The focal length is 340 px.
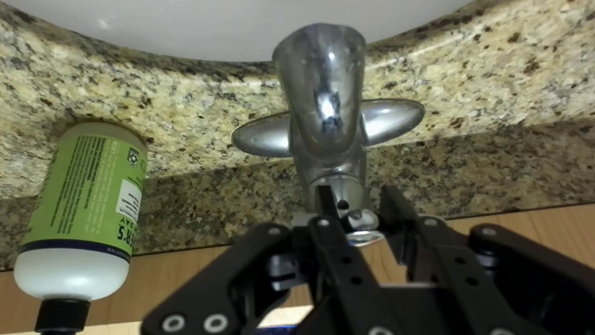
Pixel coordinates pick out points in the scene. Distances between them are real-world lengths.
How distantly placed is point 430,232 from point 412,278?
22 mm

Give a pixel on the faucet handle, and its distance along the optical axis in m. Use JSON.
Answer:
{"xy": [364, 220], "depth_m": 0.163}

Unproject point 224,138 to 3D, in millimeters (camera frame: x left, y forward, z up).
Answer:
(64, 301, 27)

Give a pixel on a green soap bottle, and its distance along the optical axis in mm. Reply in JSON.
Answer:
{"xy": [89, 186], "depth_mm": 242}

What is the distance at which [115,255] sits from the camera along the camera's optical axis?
0.237m

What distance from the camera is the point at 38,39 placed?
20.6 centimetres

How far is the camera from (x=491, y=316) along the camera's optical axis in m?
0.074

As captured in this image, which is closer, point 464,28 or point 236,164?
point 464,28

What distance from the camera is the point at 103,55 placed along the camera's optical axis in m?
0.222

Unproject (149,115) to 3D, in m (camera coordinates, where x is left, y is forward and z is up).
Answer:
(0.116, 0.269, 0.042)

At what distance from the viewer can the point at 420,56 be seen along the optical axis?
9.20 inches

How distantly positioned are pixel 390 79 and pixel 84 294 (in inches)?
10.19

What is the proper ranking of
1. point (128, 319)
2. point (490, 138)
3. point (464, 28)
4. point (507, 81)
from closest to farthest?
1. point (464, 28)
2. point (507, 81)
3. point (128, 319)
4. point (490, 138)

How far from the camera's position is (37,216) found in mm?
230

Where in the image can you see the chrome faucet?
[325, 93]

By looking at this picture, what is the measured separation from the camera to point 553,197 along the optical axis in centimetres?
28.1

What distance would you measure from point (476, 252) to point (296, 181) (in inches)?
8.37

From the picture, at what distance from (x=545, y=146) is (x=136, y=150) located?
353 millimetres

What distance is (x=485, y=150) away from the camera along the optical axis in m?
0.309

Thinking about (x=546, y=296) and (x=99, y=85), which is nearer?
(x=546, y=296)
